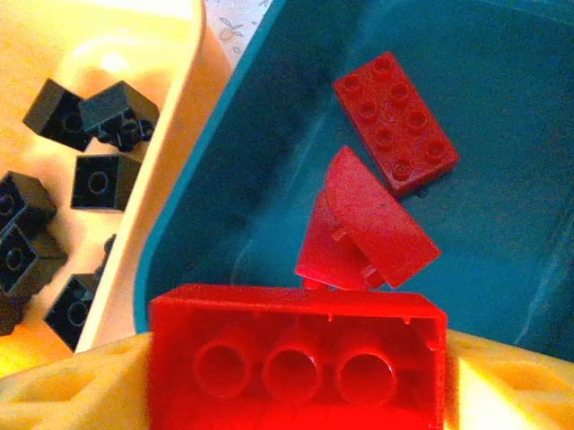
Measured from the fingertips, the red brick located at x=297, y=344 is 3cm away.
